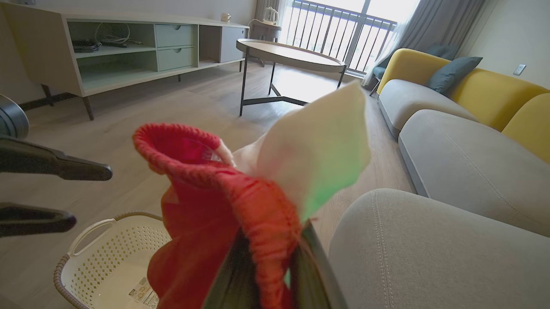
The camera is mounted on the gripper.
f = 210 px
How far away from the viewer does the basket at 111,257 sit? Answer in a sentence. The camera sees the basket at 111,257 at a depth of 0.53 meters.
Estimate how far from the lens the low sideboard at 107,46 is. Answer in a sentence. The z-distance from the camera to the low sideboard at 107,46 is 1.19 meters.
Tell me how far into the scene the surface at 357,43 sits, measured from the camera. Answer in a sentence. The range from the camera to the surface at 357,43 is 3.35 meters.
